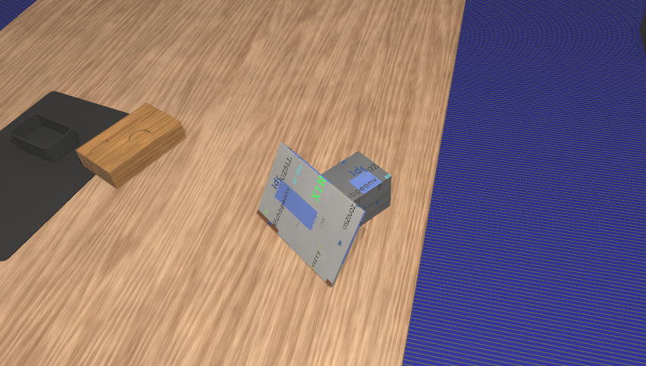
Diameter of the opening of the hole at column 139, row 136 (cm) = 3
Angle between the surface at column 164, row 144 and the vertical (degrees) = 0
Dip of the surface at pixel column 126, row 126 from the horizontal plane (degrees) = 0
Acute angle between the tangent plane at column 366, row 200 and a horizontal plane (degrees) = 90
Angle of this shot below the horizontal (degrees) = 46
